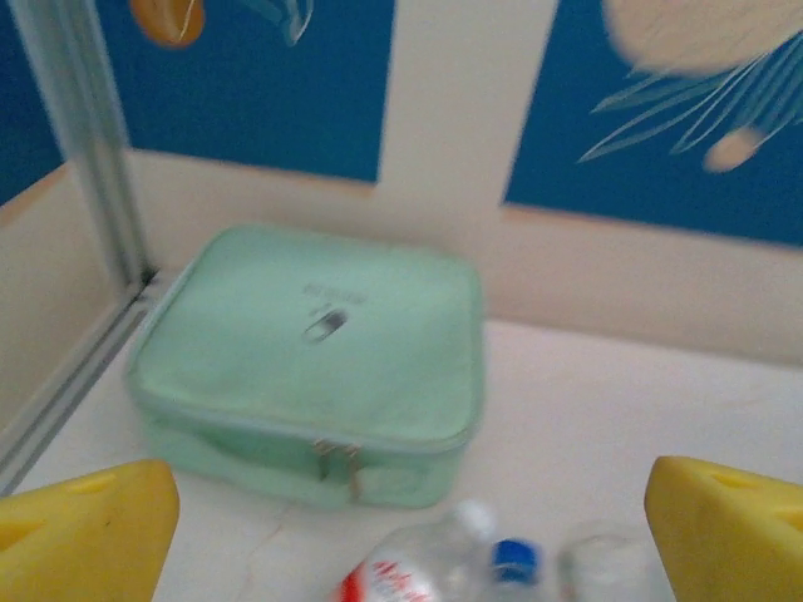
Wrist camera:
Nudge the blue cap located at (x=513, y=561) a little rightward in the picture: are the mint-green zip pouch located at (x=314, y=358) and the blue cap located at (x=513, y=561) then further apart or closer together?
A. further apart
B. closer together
A. further apart
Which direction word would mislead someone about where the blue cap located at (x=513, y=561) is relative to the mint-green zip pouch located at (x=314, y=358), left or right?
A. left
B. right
A. left
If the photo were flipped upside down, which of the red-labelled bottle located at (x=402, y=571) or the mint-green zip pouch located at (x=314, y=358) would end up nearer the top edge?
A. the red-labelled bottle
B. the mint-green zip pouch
A. the red-labelled bottle
